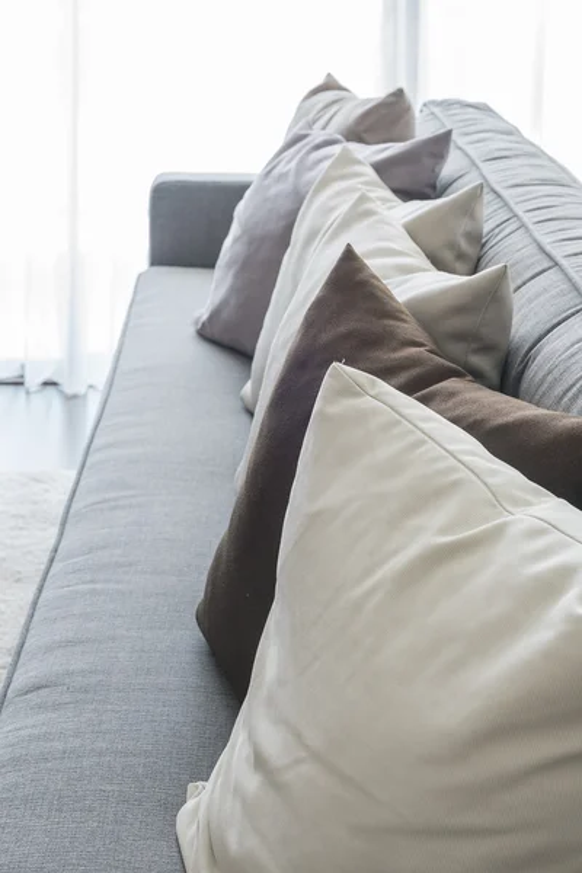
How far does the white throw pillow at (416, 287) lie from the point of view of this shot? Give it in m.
2.86
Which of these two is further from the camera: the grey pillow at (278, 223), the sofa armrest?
sofa armrest
